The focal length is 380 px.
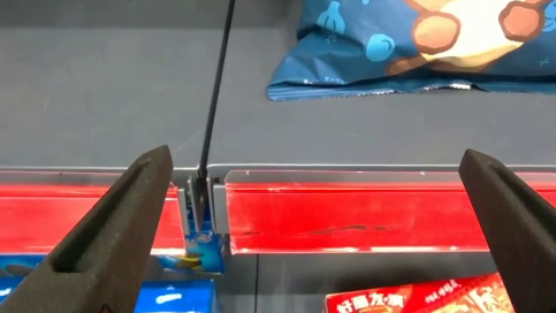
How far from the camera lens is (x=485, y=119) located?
215 mm

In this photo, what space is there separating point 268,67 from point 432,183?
0.422ft

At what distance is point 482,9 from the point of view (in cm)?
18.8

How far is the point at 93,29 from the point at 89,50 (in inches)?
1.11

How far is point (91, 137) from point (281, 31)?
0.15m

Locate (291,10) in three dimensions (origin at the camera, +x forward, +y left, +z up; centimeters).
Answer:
(30.3, -1.1, 11.5)

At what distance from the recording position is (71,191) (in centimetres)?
19.2

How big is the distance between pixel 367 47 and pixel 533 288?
0.487 ft

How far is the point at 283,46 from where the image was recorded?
0.27 meters

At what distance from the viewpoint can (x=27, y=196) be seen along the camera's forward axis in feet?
0.63

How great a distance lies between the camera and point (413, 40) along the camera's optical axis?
0.644ft

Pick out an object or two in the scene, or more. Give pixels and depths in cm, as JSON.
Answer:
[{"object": "divider", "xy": [219, 81], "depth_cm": 24.6}, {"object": "red shelf rail", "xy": [386, 212], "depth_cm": 19.2}]

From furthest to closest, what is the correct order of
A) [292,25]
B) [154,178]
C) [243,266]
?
[243,266]
[292,25]
[154,178]

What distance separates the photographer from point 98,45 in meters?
0.28

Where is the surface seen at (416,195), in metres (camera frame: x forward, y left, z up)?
(0.187, -0.070, -0.020)

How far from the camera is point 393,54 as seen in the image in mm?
203

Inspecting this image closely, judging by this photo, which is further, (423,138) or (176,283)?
(176,283)
